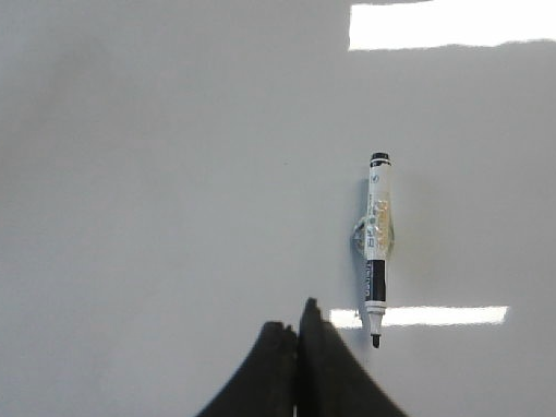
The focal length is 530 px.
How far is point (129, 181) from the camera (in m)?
0.394
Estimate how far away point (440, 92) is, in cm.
41.8
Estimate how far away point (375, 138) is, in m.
0.408
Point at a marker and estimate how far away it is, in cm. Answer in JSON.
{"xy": [378, 217], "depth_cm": 36.9}
